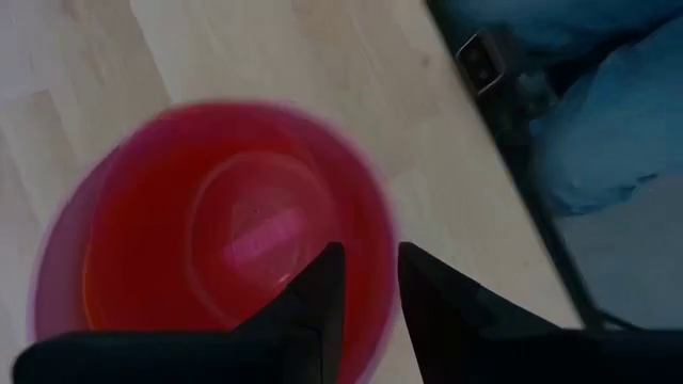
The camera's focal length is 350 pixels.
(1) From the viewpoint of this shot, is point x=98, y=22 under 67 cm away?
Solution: Yes
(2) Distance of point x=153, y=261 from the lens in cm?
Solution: Approximately 17.0 cm.
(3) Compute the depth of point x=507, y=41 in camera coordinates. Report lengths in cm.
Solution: 27.4 cm from the camera.
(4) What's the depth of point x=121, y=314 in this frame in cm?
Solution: Depth: 15.5 cm.
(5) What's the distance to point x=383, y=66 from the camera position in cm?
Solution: Somewhere near 31.4 cm.
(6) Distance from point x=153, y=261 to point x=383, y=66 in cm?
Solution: I get 24.6 cm.
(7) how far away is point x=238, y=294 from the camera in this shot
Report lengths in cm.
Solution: Maybe 17.5 cm.
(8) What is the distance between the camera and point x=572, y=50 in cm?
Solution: Maybe 51.9 cm.
